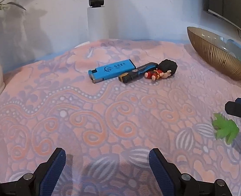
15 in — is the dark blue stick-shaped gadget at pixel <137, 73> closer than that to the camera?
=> yes
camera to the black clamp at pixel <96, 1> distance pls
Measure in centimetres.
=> 23.8 cm
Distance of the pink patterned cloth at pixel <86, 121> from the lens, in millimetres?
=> 154 mm
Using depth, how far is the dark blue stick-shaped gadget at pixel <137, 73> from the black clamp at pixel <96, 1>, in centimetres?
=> 19.5 cm
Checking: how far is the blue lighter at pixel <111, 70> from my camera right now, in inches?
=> 8.6 in
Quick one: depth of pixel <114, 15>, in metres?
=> 0.344 m
